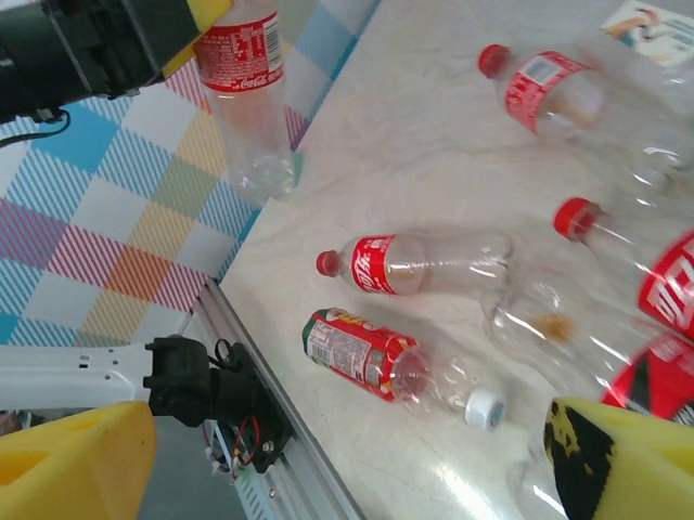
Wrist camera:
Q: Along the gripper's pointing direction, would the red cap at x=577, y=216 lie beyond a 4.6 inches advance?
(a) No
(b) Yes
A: (b) Yes
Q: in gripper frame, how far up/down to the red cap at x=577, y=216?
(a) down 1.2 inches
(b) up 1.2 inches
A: (a) down 1.2 inches
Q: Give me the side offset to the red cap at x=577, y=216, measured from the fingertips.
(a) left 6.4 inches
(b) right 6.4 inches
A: (b) right 6.4 inches
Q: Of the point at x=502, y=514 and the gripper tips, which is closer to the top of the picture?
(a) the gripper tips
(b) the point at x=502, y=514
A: (a) the gripper tips
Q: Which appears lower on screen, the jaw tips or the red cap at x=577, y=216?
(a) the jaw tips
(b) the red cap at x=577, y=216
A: (a) the jaw tips
